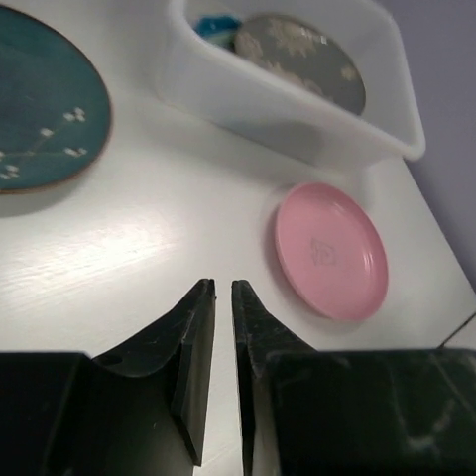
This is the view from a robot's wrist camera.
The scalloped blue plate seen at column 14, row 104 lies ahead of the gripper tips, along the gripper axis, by 26 centimetres.
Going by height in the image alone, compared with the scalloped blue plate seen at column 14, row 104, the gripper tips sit lower.
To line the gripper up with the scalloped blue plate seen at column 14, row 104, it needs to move 21 centimetres left.
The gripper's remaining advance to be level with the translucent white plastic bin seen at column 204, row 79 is 32 centimetres.
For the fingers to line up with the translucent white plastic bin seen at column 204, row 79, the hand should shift 3 centimetres left.
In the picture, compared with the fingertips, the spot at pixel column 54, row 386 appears lower.
